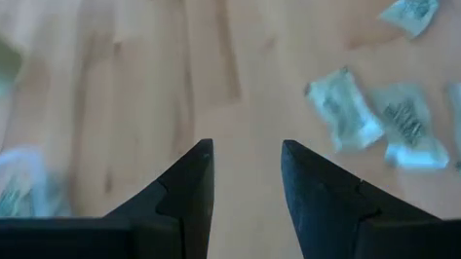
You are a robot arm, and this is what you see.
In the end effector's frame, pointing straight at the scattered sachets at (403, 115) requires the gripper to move down.
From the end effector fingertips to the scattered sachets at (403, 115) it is 14.0 centimetres.
